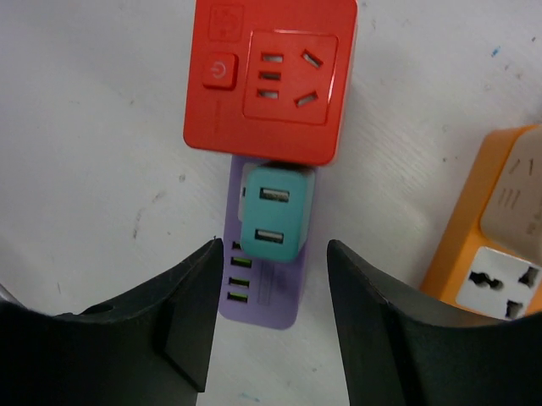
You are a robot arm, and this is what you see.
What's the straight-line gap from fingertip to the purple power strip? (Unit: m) ~0.045 meters.
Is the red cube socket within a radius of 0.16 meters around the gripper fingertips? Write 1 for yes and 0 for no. 1
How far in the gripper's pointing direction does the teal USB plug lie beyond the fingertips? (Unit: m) ~0.012 meters.
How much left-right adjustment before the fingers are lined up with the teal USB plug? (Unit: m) Right 0.002 meters.
